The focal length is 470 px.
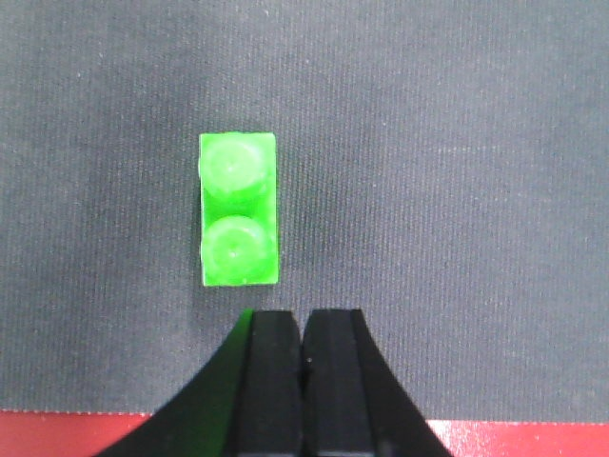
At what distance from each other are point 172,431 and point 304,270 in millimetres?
154

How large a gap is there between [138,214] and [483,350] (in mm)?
170

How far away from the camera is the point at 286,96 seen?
0.725ft

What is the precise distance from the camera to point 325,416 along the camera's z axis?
0.235 feet

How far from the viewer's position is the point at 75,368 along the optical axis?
215 mm

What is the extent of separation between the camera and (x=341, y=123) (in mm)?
219

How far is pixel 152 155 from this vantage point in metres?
0.219

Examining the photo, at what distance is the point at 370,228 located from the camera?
218 millimetres

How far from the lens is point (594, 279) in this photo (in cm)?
21.6

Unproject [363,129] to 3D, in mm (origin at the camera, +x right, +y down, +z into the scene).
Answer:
(33, -37, 219)

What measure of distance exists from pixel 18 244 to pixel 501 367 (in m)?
0.232

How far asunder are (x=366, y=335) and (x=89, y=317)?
162 mm

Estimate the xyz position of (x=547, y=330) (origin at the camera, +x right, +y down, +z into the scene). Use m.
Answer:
(0.121, 0.059, 0.226)

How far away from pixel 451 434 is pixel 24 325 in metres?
0.200

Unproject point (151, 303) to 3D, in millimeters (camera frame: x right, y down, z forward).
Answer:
(-64, 43, 215)

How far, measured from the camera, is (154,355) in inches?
8.49

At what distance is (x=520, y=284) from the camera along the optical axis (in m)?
0.225

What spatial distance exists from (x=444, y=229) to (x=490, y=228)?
0.023 meters
